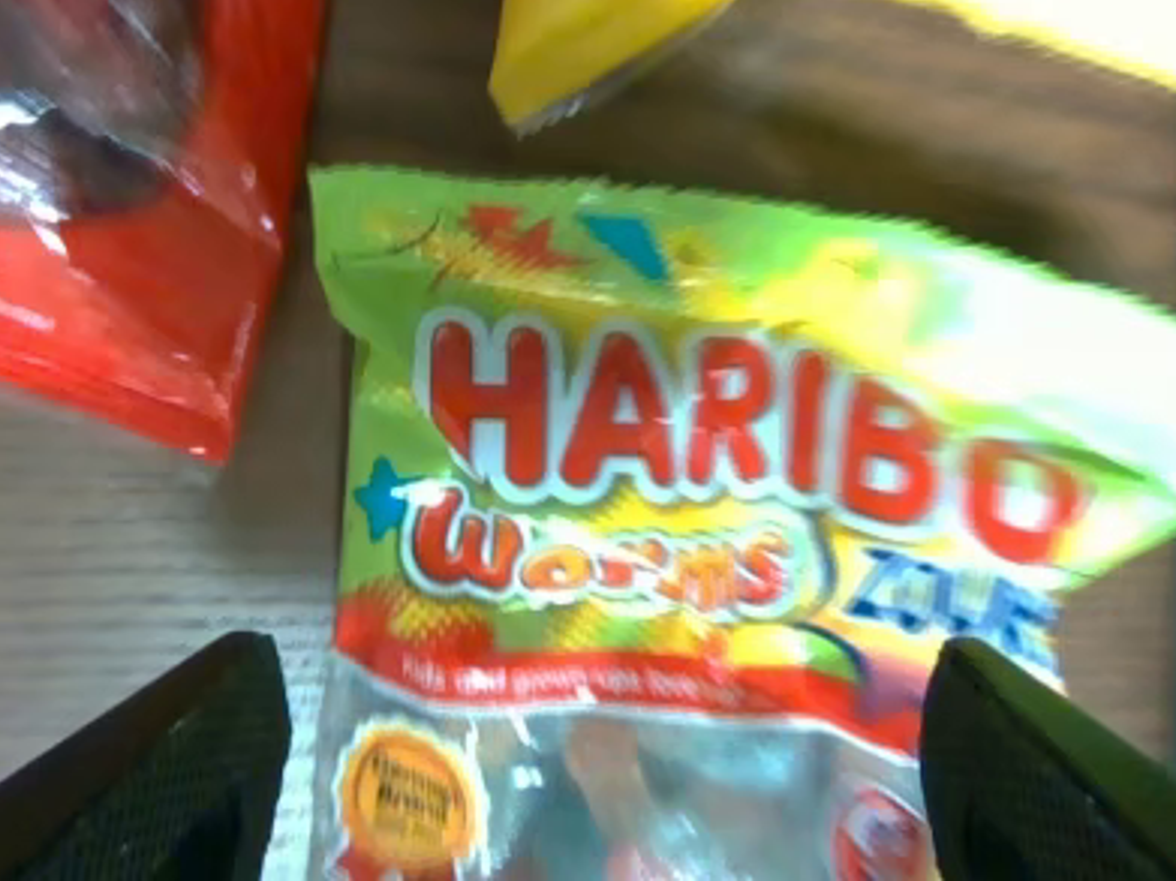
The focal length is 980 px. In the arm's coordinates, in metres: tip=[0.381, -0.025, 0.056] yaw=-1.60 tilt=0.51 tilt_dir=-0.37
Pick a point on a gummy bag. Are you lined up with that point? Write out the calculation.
Gummy bag: at (759, 434)
Spot straight below the gripper: (526, 575)
Error right in the picture ≈ 0.033 m
Error up in the picture ≈ 0.022 m
Picture right, in the arm's axes = (cos(yaw), sin(yaw)) = (cos(-1.60), sin(-1.60)) = (-0.029, -1.000)
Picture up, in the arm's axes = (-sin(yaw), cos(yaw)) = (1.000, -0.029)
Move = error right × picture right + error up × picture up = 0.033 × (-0.029, -1.000) + 0.022 × (1.000, -0.029) = (0.021, -0.034) m
Goal = tip + move = (0.381, -0.025) + (0.021, -0.034) = (0.402, -0.059) m
Length of the move = √(0.021² + (-0.034)²) = 0.040 m
Lined up (within 0.02 m)? 0.040 ≥ 0.02, so no
